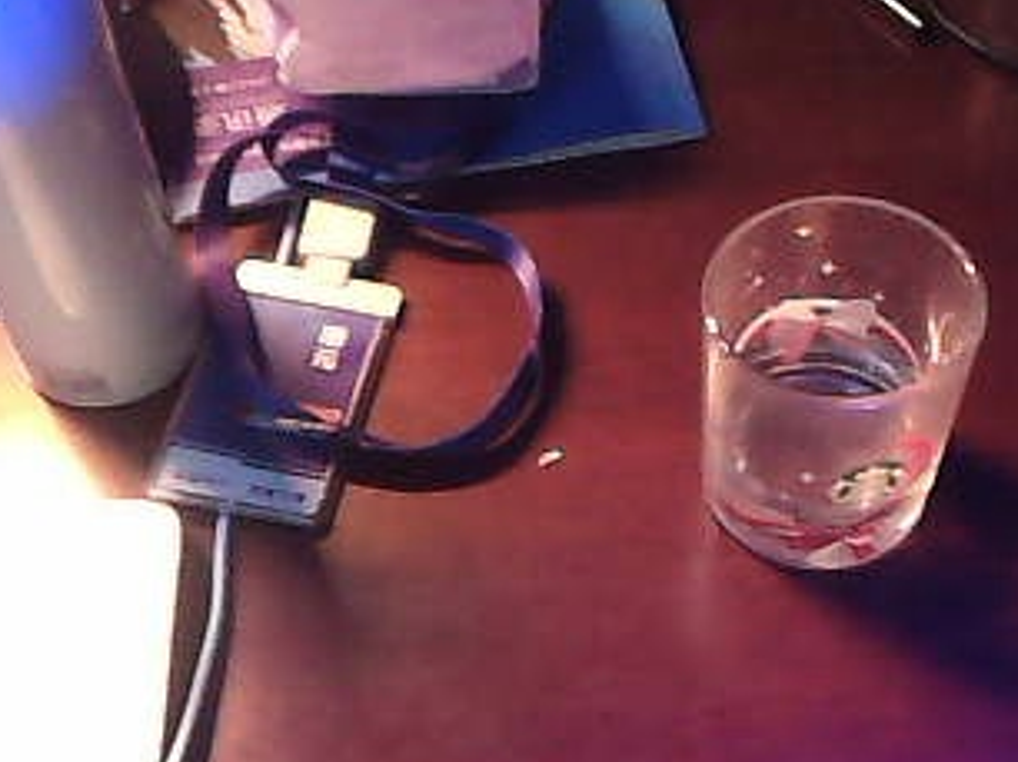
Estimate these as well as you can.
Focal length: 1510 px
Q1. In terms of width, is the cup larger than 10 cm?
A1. No

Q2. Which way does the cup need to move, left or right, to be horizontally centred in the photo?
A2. Left

